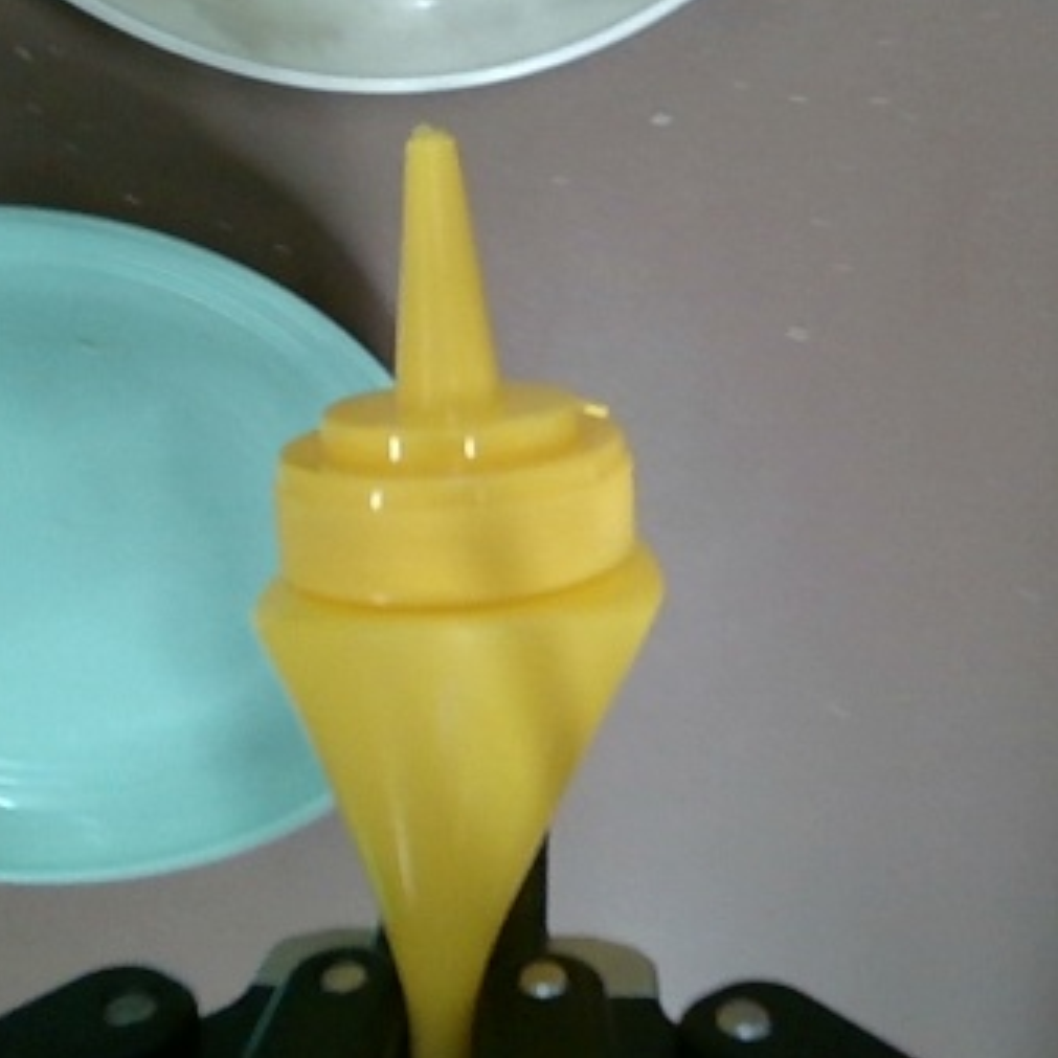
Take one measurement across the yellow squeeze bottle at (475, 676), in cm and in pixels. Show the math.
Physical size ≈ 3.7 cm
Opposite edges: (257, 607), (601, 716)
Apparent size = √((601 - 257)² + (716 - 607)²) = 361 px
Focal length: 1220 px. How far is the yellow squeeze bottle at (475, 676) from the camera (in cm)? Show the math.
Distance = focal length × physical size / apparent size = 1220 × 3.7 / 361 = 12.5 cm
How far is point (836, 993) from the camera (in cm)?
50.9
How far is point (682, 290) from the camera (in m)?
0.302
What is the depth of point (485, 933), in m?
0.126
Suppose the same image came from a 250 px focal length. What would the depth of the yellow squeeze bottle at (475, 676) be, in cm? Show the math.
Distance = focal length × physical size / apparent size = 250 × 3.7 / 361 = 2.6 cm
